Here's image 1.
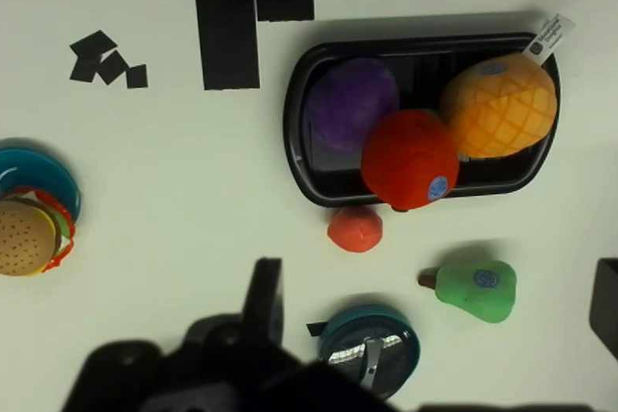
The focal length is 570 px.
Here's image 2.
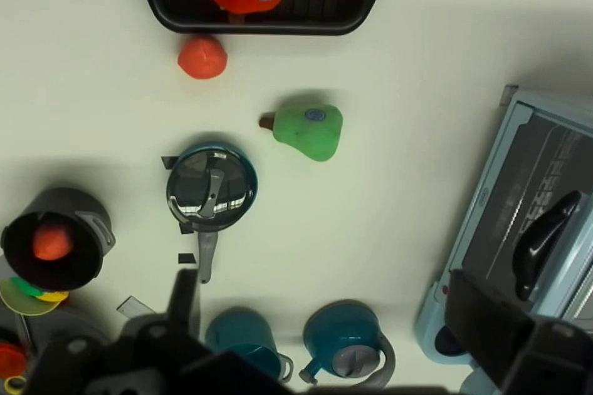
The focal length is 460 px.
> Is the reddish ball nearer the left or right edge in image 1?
right
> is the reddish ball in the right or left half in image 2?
left
